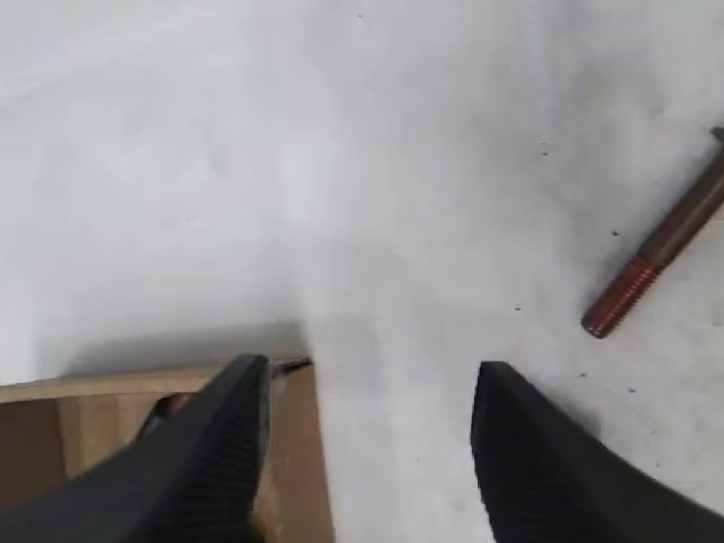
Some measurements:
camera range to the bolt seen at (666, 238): 6.7in
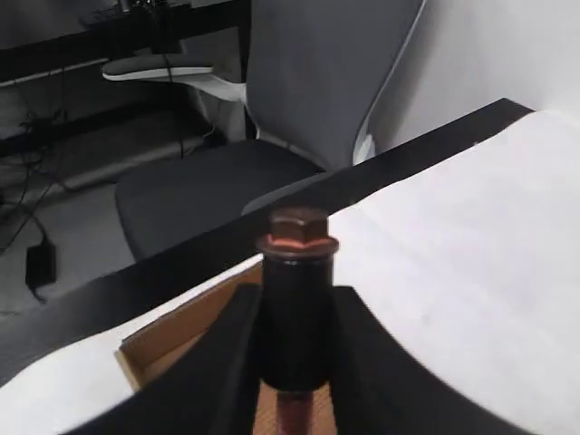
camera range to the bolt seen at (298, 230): 4.2in
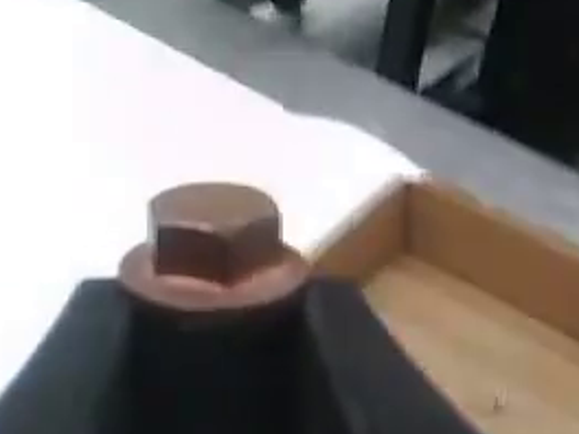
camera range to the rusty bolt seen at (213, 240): 4.3in
